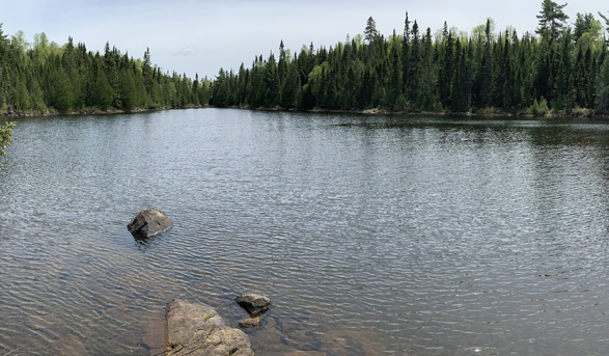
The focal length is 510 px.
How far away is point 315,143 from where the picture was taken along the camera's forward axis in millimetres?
57643

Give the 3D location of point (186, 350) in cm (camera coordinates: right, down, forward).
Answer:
(-266, 387, 1164)

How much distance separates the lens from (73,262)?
17.7 metres

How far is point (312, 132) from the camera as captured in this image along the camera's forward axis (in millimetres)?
73980

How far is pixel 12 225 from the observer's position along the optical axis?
72.0ft

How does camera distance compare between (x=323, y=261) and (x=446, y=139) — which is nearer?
(x=323, y=261)

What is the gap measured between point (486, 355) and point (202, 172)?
1089 inches

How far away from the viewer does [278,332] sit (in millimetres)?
13036

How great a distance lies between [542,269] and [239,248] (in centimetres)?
1080

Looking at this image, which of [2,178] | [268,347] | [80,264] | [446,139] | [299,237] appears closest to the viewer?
[268,347]

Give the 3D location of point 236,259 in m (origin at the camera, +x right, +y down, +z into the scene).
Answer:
(-2.44, 2.91, 18.30)

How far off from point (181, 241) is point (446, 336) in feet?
37.3

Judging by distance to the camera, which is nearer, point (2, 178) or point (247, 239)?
point (247, 239)

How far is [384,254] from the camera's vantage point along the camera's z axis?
19033 mm

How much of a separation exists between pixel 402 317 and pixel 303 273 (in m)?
4.14

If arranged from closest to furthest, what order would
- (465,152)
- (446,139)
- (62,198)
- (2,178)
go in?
(62,198), (2,178), (465,152), (446,139)

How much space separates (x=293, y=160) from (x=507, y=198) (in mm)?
19497

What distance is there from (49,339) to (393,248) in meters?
12.1

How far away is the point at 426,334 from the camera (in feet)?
42.5

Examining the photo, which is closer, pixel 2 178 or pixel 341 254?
pixel 341 254

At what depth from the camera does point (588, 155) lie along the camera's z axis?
47319 mm

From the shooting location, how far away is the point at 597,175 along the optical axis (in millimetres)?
35840

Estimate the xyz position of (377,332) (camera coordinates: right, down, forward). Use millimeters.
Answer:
(1824, 3879, 13004)
